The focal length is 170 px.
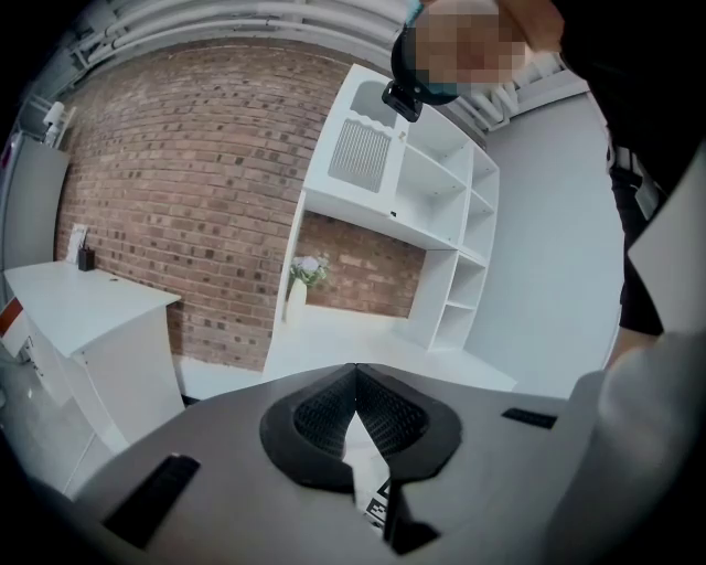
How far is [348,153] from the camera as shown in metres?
0.463

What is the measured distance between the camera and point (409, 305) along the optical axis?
3.360 ft

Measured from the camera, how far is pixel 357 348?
626mm

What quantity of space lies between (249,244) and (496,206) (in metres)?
1.346

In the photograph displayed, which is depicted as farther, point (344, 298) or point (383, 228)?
point (344, 298)

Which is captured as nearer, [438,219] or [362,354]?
[362,354]

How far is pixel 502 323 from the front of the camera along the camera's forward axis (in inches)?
30.87

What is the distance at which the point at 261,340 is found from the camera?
77.8 cm

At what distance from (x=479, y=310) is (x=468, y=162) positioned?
824 millimetres

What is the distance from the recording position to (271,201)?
2.250 feet

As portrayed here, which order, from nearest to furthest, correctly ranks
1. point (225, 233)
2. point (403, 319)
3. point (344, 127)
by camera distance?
point (344, 127), point (225, 233), point (403, 319)

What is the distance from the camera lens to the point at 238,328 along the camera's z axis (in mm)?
730

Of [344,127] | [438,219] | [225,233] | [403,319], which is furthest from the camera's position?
[403,319]

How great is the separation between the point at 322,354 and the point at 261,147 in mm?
957

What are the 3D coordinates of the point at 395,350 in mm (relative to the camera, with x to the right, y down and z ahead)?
(180, 303, 678)

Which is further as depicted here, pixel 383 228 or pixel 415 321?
pixel 415 321

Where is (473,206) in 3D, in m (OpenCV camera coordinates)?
(0.685, -0.422, 0.785)

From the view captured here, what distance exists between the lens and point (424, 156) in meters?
0.553

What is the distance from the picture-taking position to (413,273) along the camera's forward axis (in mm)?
991

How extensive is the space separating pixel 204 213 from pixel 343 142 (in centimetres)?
69.0

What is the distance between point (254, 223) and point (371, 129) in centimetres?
62.3

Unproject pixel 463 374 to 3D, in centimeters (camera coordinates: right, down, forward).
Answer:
(45.4, 38.9, 56.0)

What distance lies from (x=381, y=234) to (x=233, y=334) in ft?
3.102
